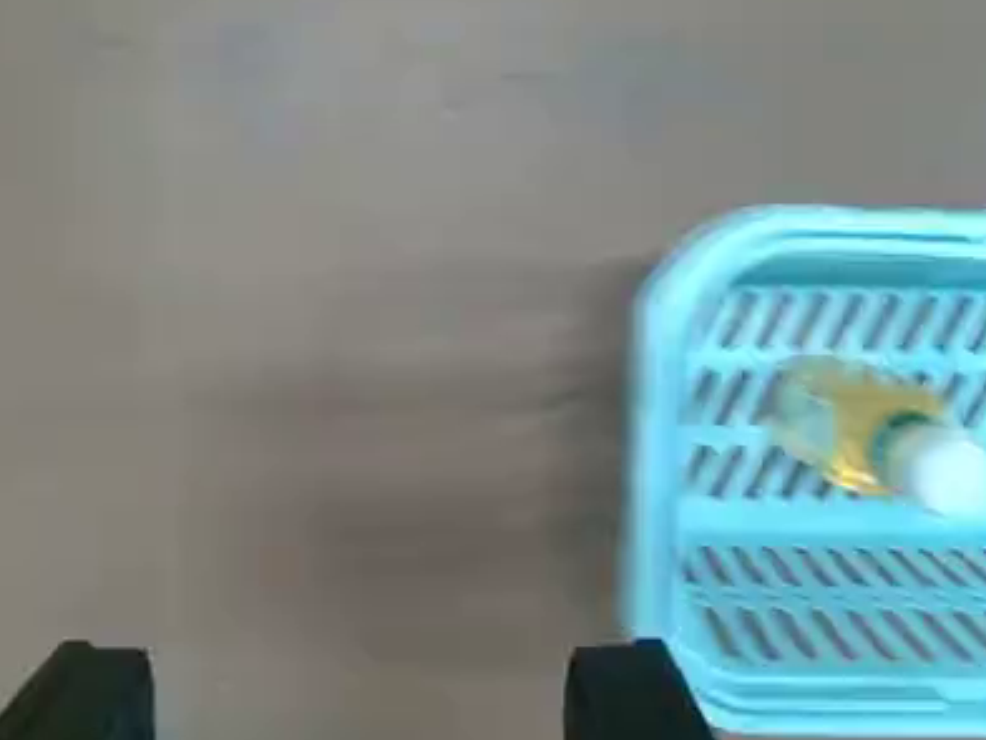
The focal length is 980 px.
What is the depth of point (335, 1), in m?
0.550
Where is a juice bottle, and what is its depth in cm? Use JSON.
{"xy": [876, 431], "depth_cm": 47.8}
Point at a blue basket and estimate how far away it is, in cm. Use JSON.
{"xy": [818, 610], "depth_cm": 51.2}
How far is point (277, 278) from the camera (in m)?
0.577
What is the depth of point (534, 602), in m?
0.615
